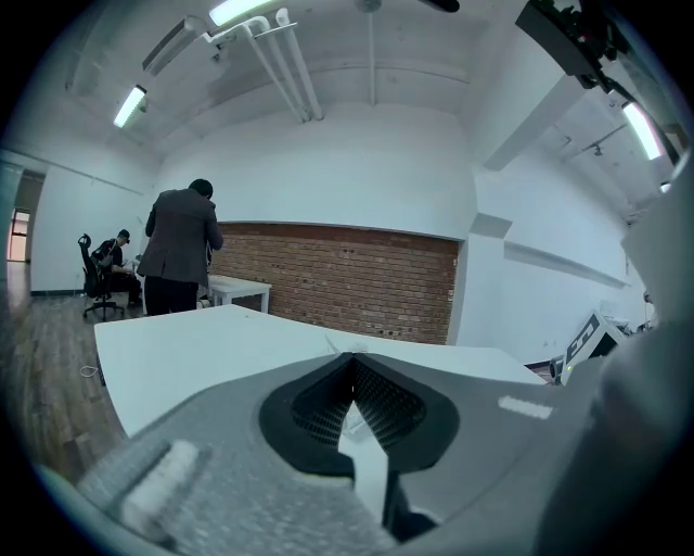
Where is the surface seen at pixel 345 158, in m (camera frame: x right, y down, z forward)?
(-0.032, -1.171, 1.426)

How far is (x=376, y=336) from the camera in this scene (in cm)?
150.3

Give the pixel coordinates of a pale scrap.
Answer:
(356, 346)

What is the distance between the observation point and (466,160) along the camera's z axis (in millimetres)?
1246

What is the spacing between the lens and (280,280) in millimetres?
1627

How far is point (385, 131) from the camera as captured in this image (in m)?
1.371

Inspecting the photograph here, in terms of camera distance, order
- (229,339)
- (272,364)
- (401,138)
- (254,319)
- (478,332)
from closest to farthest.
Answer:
(272,364) < (229,339) < (254,319) < (478,332) < (401,138)

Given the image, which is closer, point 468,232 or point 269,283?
point 468,232

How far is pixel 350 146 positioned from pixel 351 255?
3.756 ft

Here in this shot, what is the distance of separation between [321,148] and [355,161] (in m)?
0.416

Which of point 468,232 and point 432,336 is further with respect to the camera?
point 432,336

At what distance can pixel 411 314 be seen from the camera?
147.1 cm

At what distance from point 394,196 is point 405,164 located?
369 mm

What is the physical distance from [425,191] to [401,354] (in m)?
1.442

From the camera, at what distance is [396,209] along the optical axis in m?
1.363

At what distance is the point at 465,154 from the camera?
48.99 inches

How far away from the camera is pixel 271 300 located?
163.5 centimetres

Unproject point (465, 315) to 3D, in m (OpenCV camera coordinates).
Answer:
(0.999, 0.342, 1.202)
